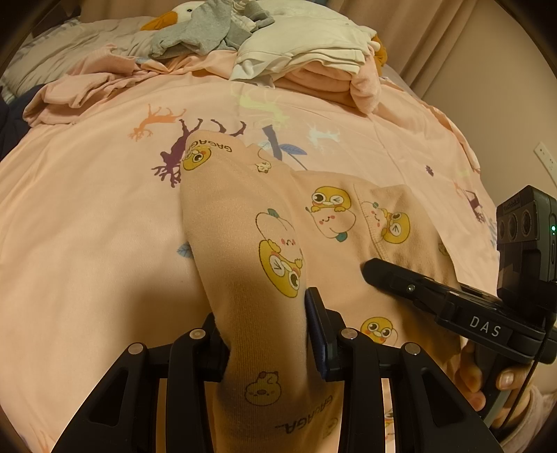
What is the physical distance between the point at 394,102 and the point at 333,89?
20.3 centimetres

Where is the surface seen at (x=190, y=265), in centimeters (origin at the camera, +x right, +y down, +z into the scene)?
(-5.6, 1.7, 13.0)

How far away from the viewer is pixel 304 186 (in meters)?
0.174

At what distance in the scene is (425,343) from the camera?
0.106 metres

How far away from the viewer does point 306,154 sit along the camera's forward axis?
0.754 ft

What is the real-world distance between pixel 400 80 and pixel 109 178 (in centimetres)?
126.3

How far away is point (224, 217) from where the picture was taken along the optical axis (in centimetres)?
9.5

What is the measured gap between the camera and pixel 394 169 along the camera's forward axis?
11.27 inches

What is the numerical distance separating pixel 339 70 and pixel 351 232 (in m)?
0.317

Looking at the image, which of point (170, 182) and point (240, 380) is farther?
point (170, 182)

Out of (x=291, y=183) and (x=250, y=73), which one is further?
(x=250, y=73)

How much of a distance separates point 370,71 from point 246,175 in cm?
35.9

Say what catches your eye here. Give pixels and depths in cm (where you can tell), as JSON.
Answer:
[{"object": "pink bedspread", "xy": [87, 216]}, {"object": "loose grey garment", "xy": [205, 31]}, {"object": "peach cartoon-print garment", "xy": [264, 251], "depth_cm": 9.4}]

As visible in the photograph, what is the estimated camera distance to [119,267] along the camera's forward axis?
0.114 metres

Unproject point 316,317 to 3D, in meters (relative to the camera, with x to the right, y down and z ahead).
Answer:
(0.017, 0.034, 0.089)

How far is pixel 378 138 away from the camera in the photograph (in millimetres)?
327

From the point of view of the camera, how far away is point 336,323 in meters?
0.087

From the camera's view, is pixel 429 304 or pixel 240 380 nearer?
pixel 240 380
